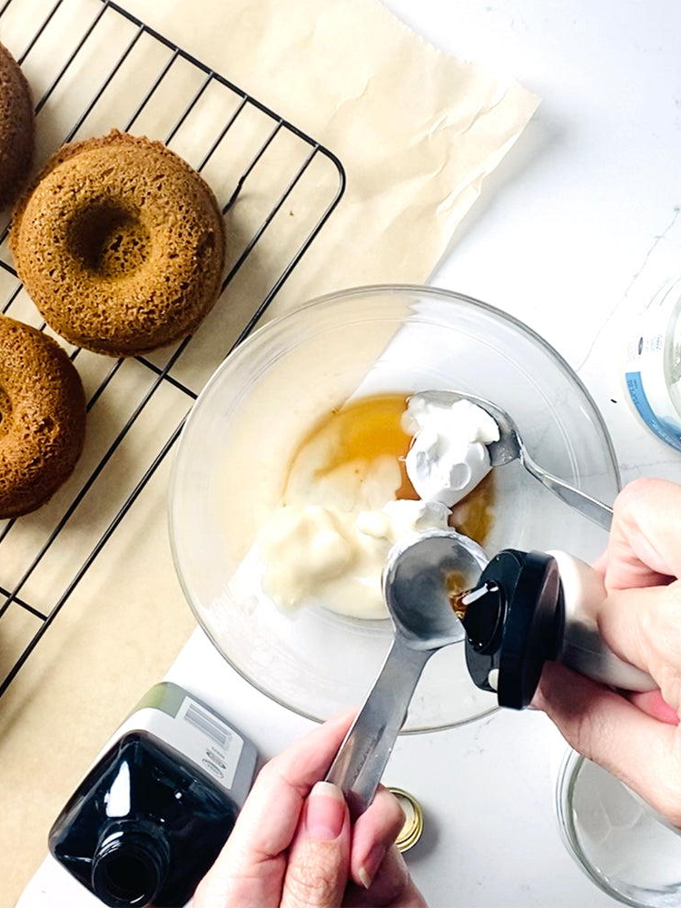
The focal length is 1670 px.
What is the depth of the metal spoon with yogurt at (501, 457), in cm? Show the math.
Endpoints: (448, 391), (606, 530)
Physical span: about 7.1 cm
Span in pixels = sqrt((606 - 448)^2 + (530 - 391)^2) = 210 px
Distance = focal length * physical span / span in pixels = 1670 * 7.1 / 210 = 56.5 cm
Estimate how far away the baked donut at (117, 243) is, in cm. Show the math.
Endpoints: (117, 131), (117, 356)
Physical span: about 8.1 cm
Span in pixels = 356 - 131 = 225 px
Distance = focal length * physical span / span in pixels = 1670 * 8.1 / 225 = 60.1 cm
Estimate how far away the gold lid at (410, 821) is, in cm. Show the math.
Endpoints: (396, 788), (405, 853)
Physical span: about 2.4 cm
Span in pixels = sqrt((405 - 396)^2 + (853 - 788)^2) = 66 px
Distance = focal length * physical span / span in pixels = 1670 * 2.4 / 66 = 60.7 cm
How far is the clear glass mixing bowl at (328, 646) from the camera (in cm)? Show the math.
Endpoints: (170, 491), (619, 491)
Physical span: about 15.6 cm
Span in pixels = 619 - 170 = 449 px
Distance = focal length * physical span / span in pixels = 1670 * 15.6 / 449 = 58.0 cm
